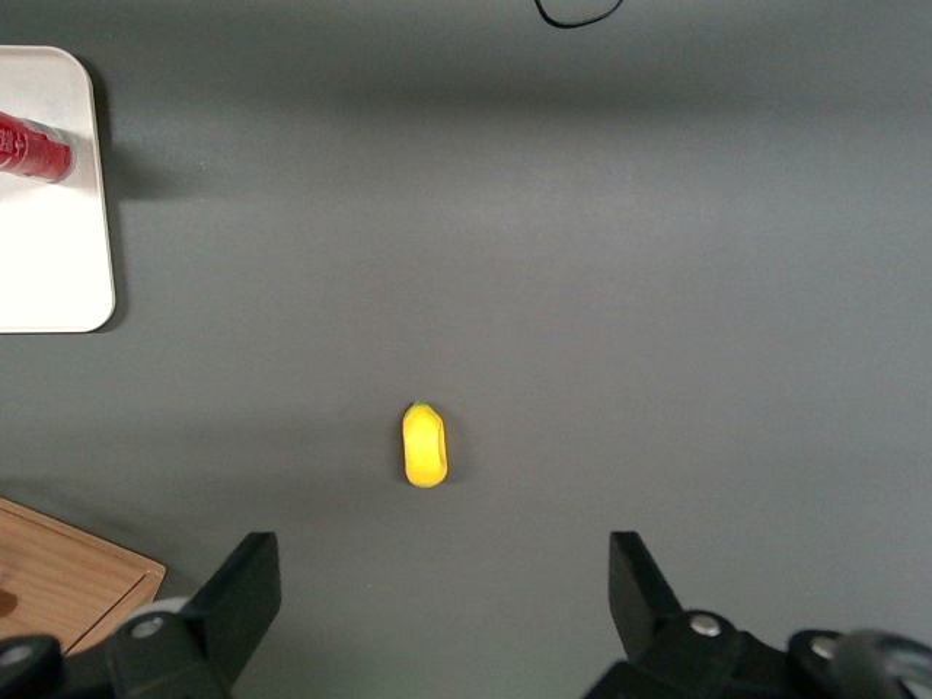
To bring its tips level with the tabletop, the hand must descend 44 cm.
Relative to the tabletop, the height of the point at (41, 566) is 7 cm.
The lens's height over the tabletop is 58 cm.
